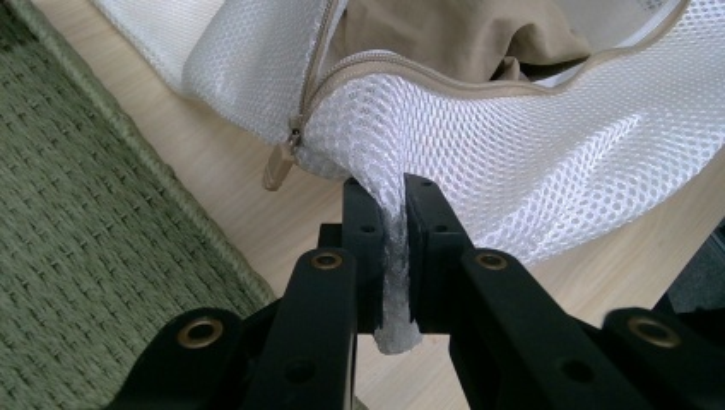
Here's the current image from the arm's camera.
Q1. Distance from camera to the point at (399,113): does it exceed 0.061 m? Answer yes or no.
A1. yes

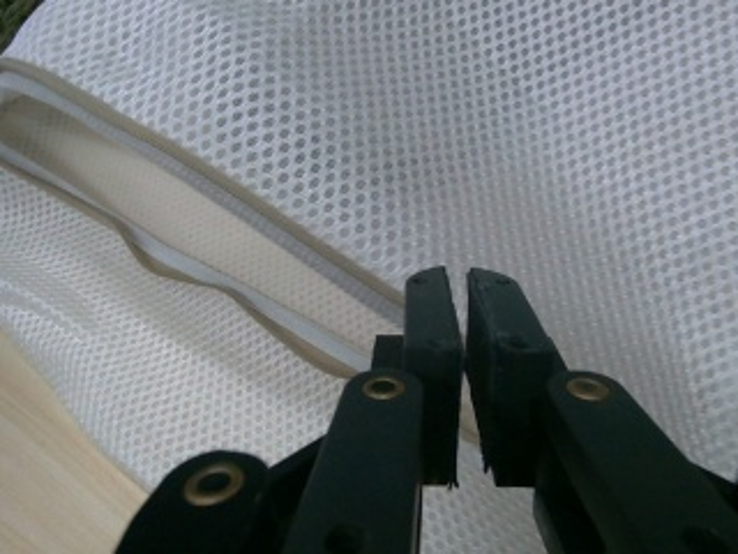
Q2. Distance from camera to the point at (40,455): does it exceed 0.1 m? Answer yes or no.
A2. yes

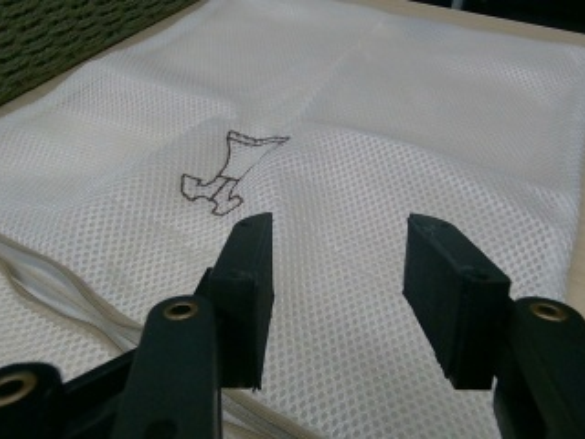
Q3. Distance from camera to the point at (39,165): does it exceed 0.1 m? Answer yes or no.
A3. yes

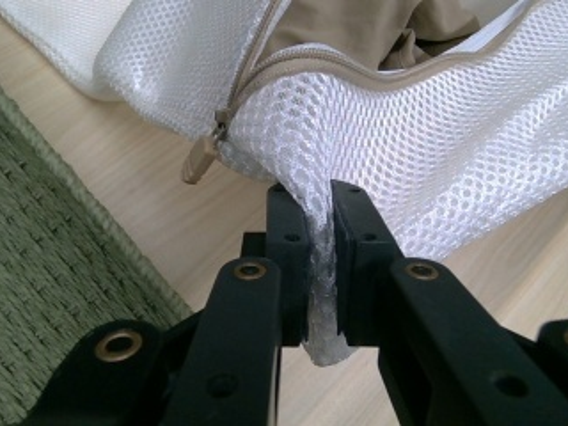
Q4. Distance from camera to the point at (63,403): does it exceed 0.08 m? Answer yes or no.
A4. no

